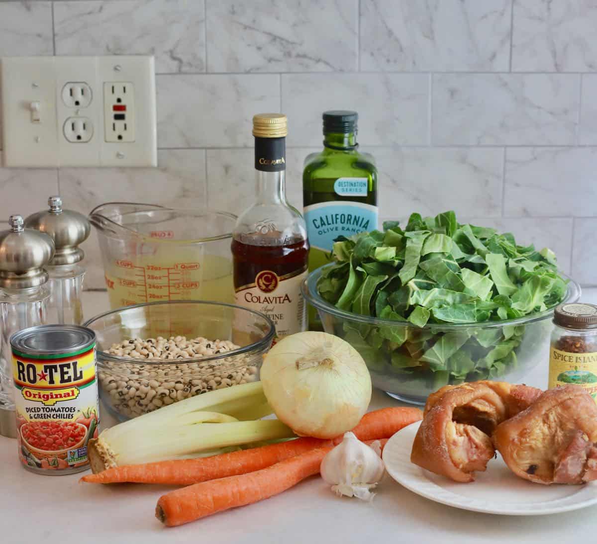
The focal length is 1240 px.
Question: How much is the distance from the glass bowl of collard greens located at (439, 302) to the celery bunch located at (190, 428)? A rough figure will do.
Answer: 24 cm.

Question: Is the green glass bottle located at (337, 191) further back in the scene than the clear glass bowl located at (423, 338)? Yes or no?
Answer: Yes.

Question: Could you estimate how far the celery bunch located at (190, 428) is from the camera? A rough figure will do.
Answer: 102 cm.

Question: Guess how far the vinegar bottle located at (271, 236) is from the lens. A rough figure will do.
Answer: 116 cm.

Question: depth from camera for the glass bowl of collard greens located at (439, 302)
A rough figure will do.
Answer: 106 cm.

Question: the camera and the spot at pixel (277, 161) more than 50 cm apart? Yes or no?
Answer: Yes.

